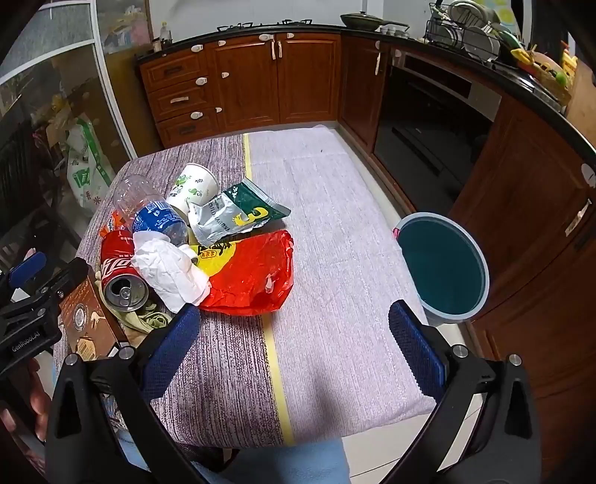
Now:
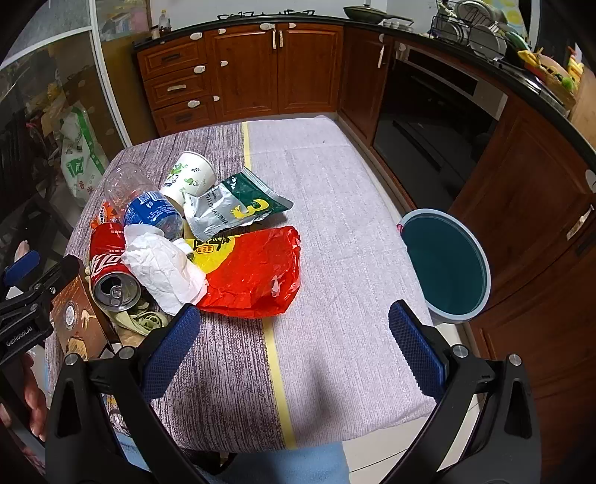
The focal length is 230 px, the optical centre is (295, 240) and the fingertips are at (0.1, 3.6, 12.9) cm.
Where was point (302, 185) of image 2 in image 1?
[300, 193]
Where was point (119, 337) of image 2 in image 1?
[126, 336]
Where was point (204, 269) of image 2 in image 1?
[207, 272]
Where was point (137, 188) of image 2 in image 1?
[144, 198]
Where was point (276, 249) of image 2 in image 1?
[272, 251]
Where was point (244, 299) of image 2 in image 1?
[243, 299]
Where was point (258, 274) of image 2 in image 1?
[256, 275]
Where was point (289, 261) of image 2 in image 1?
[282, 261]
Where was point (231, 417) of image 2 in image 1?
[232, 412]
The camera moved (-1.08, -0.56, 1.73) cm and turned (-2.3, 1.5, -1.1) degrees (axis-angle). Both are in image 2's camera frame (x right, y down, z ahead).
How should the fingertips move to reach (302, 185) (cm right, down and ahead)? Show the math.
Same point in image 1: (300, 193)
Lens distortion: small
Without the rotation = (300, 193) rotated by (2.3, -1.5, 1.1) degrees = (295, 183)
Parallax in x = 295 - 302 = -7 px, too small to triangulate
Estimated depth ≈ 36.3 cm
Right of the camera ≈ 1.2 cm
Down from the camera ≈ -8.9 cm
Offset = (right, down, depth) - fingertips = (1.2, -8.9, 36.3) - (0.1, 3.6, 12.9) = (1.1, -12.5, 23.4) cm
Would closing now pinch that exact spot? no
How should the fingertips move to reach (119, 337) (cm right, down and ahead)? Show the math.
Same point in image 1: (126, 336)
Lens distortion: too large to triangulate
Estimated depth ≈ 19.7 cm
Right of the camera ≈ -21.2 cm
Down from the camera ≈ 11.6 cm
Offset = (right, down, depth) - fingertips = (-21.2, 11.6, 19.7) - (0.1, 3.6, 12.9) = (-21.3, 8.0, 6.8) cm
Would closing now pinch that exact spot? no
